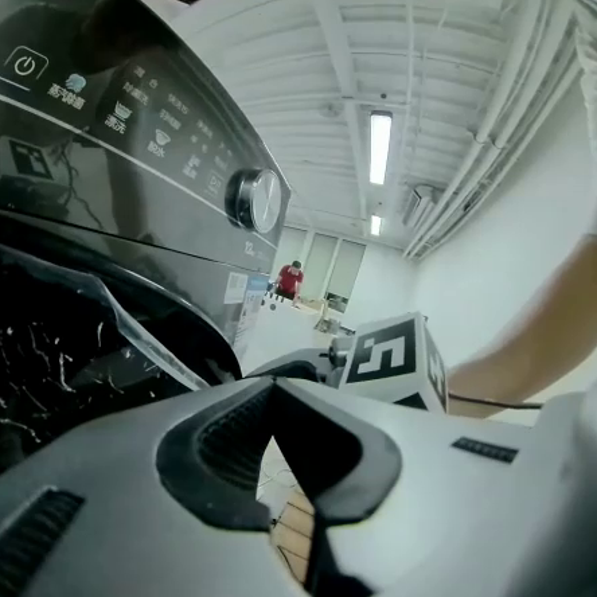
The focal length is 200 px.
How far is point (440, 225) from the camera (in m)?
2.666
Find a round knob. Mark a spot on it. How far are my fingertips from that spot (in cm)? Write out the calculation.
Where the fingertips would meet: at (283, 373), depth ≈ 11.0 cm
Round knob: at (258, 202), depth ≈ 18.4 cm
Forward = object depth - fingertip depth = 18.4 - 11.0 = 7.4 cm
Right of the fingertips ≈ -1.8 cm
Down from the fingertips ≈ -12.7 cm
Distance = sqrt(forward^2 + right^2 + down^2) = sqrt(7.4^2 + (-1.8)^2 + (-12.7)^2) = 14.8 cm
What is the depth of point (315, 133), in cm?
232.9
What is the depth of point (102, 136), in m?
0.070
